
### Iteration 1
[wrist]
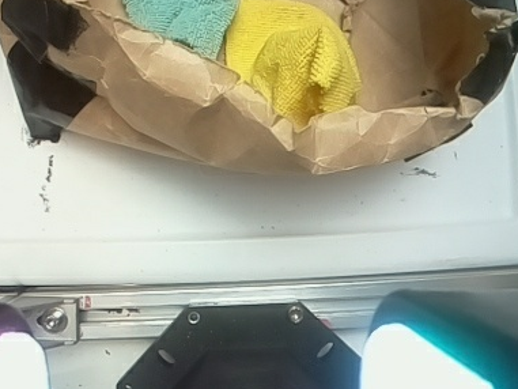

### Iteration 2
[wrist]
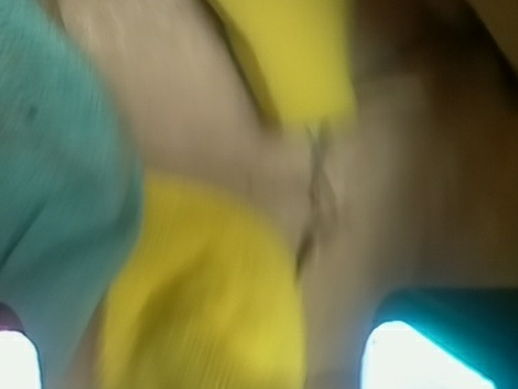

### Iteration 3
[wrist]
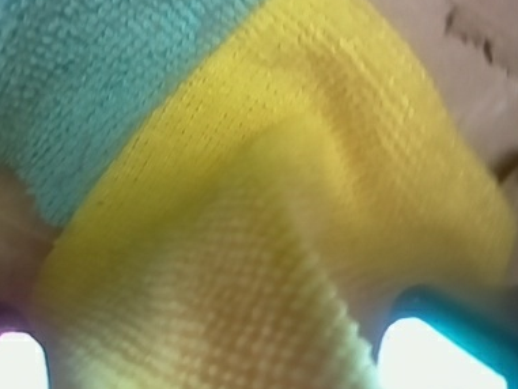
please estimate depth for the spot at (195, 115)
3.5 in
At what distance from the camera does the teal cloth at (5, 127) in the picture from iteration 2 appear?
4.8 in
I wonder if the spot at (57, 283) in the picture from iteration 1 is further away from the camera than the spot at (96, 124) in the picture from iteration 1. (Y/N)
Y
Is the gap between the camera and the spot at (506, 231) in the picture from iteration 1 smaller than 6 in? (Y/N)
N
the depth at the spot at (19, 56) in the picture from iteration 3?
2.9 in
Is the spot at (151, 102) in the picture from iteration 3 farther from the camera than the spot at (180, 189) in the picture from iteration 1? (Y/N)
N
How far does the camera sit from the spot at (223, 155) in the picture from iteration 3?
3.5 in
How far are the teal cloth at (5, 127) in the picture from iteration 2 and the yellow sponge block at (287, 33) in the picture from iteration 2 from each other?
3.4 in
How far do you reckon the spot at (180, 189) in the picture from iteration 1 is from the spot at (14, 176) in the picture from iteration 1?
4.2 in
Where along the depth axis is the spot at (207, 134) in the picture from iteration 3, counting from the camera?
3.5 in
